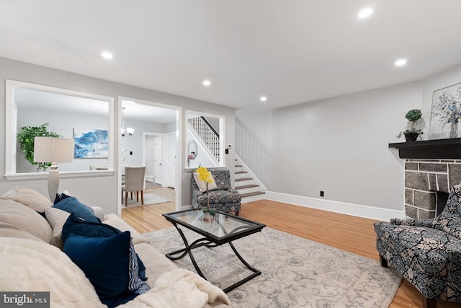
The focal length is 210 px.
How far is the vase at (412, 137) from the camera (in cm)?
350.4
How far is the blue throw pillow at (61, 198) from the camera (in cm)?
193.4
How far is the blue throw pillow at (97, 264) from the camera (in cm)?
89.6
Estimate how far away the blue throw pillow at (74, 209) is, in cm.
168.0
